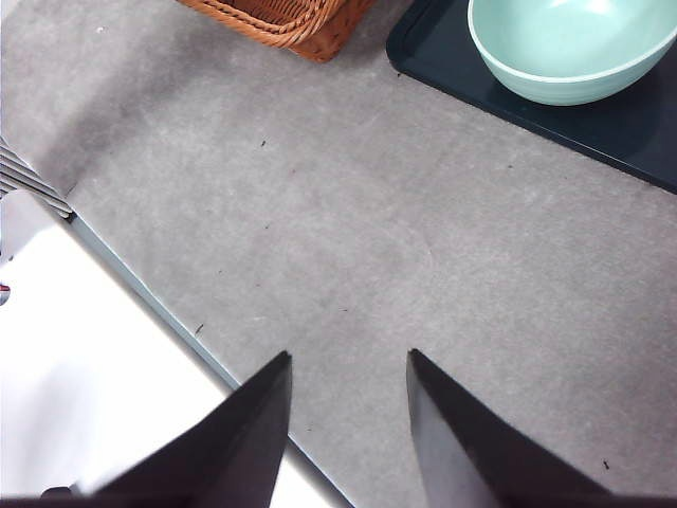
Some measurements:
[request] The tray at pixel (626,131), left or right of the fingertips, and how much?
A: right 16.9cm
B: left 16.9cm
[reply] A
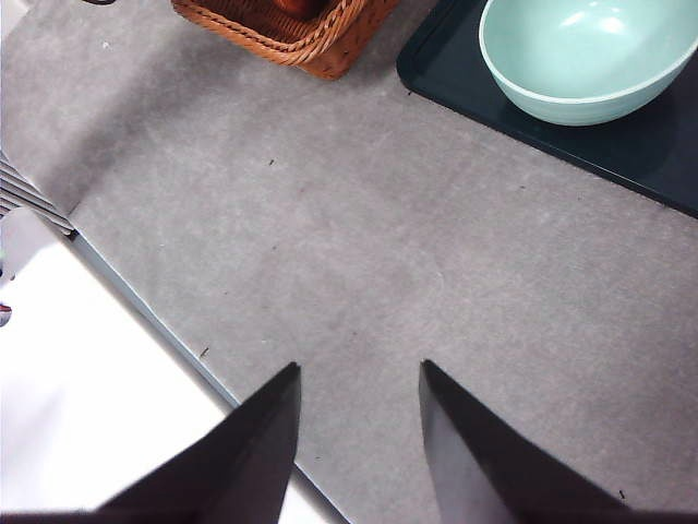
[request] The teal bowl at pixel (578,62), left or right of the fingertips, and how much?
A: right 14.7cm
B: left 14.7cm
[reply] A
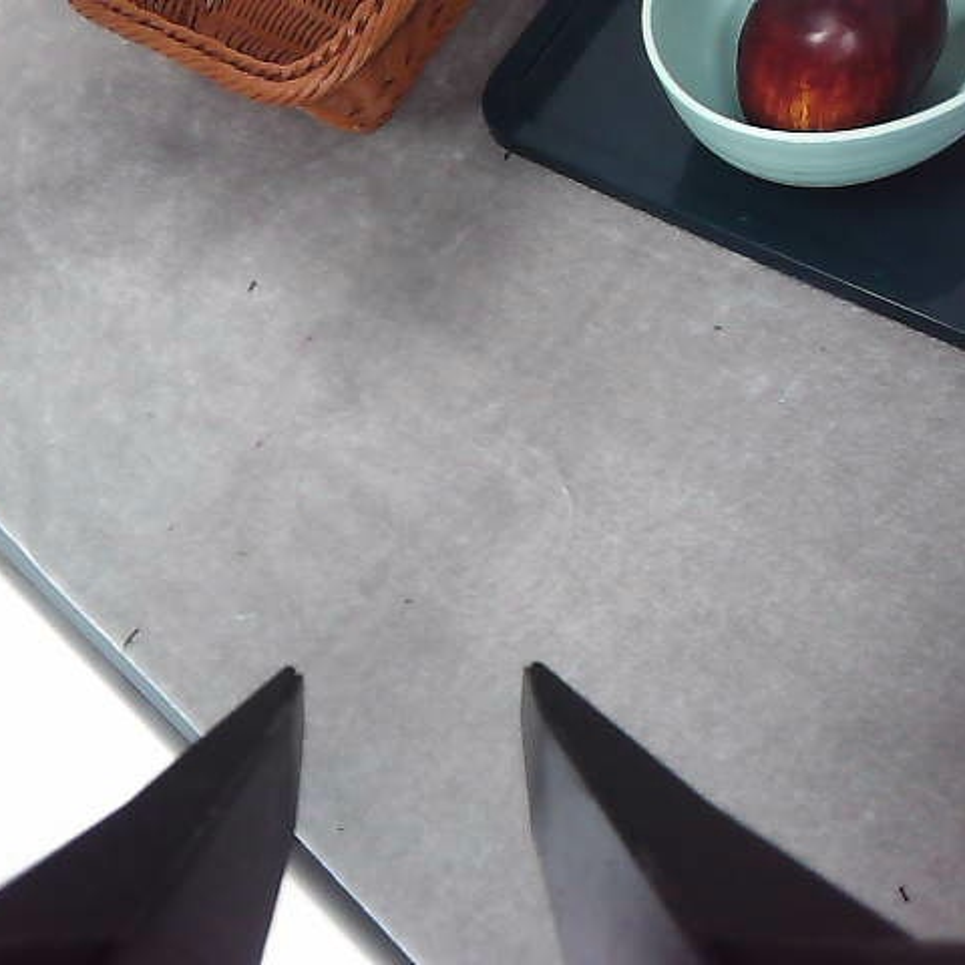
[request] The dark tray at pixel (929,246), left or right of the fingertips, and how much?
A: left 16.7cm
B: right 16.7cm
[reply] B
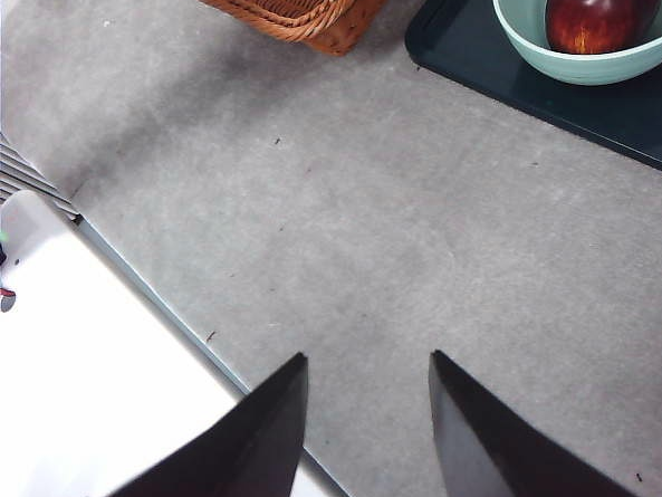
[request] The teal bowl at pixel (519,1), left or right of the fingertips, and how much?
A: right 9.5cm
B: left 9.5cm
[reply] A
